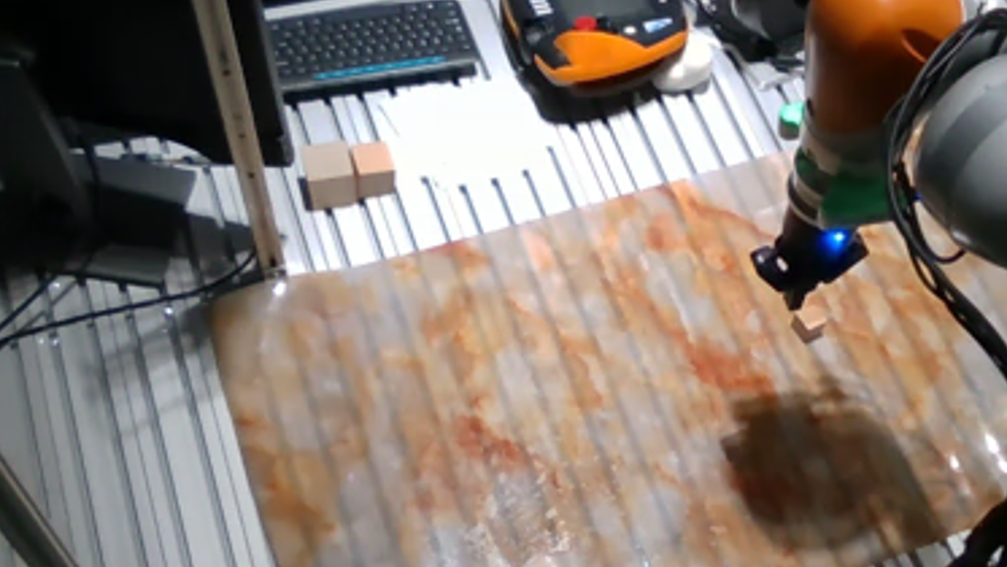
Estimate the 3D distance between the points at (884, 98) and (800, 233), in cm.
22.0
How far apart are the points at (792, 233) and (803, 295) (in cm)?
12.5
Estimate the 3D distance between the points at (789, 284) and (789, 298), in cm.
2.6
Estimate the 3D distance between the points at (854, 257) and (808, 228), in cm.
10.6
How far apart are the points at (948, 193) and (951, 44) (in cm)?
17.3
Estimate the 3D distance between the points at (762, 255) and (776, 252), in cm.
1.4
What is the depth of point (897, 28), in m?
0.96
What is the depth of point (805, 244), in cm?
121.8
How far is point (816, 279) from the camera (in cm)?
130.0
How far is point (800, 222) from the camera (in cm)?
120.5
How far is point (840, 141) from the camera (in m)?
1.08
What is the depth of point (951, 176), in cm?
88.0
